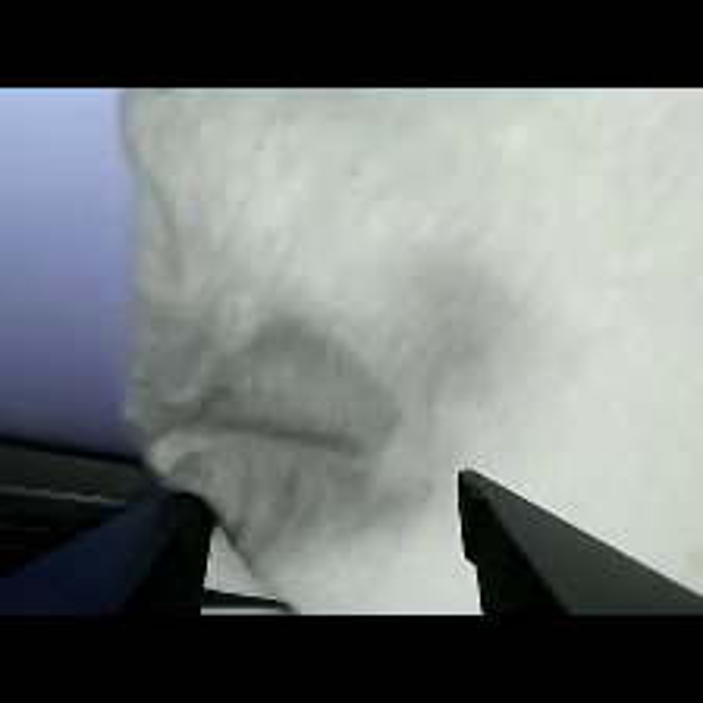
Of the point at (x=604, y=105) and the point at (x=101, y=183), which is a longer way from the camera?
The point at (x=604, y=105).
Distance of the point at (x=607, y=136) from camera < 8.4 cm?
No.
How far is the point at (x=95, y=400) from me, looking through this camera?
14.8 cm.
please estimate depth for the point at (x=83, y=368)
14.3 cm.
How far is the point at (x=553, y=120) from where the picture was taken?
15.2 cm.
